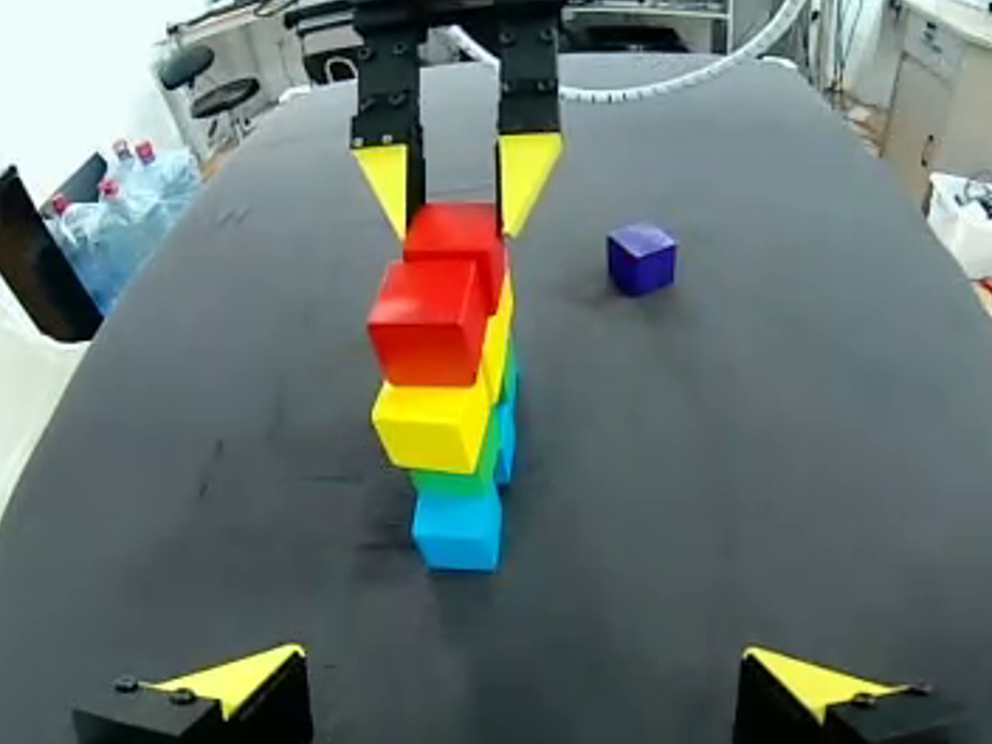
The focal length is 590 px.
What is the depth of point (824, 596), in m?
0.224
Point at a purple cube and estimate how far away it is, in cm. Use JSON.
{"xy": [641, 252], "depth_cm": 32.3}
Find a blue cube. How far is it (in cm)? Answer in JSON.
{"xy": [452, 525], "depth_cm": 23.0}
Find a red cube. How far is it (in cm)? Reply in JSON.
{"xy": [426, 322], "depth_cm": 17.3}
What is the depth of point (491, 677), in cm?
22.1
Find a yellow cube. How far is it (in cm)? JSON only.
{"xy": [432, 426], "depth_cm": 18.8}
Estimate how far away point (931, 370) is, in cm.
29.2
